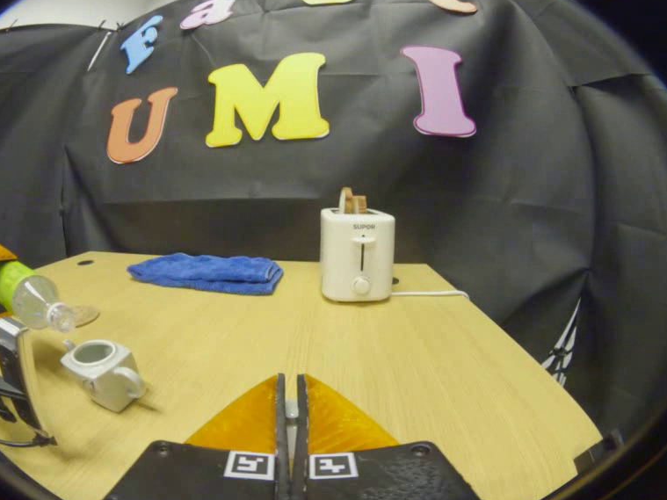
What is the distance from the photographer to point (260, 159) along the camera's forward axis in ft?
2.223

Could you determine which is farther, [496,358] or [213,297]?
[213,297]

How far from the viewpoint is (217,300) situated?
1.532ft

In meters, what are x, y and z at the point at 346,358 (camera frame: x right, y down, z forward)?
(0.019, 0.146, 0.309)

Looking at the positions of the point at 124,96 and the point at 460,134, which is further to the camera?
the point at 124,96

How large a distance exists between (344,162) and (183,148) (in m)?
0.476

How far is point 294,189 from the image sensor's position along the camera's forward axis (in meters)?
0.680

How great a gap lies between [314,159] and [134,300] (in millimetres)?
543

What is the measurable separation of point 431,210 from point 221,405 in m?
0.628

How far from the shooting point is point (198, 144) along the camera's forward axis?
0.682 metres

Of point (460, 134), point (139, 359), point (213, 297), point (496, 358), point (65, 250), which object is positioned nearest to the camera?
point (139, 359)

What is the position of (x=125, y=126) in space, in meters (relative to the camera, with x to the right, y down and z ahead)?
(-0.703, -0.501, 0.680)

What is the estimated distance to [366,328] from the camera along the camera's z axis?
1.285ft

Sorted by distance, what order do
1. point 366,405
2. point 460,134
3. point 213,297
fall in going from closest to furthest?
point 366,405, point 213,297, point 460,134

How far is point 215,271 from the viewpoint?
54.9cm

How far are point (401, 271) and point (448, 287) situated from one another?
141 millimetres

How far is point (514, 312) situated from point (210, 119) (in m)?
1.047

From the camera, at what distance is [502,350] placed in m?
0.303

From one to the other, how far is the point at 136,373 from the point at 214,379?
0.095 meters

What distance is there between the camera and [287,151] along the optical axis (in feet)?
2.185

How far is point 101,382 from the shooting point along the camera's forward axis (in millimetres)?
143

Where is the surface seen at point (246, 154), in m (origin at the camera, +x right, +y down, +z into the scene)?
(-0.224, -0.292, 0.679)
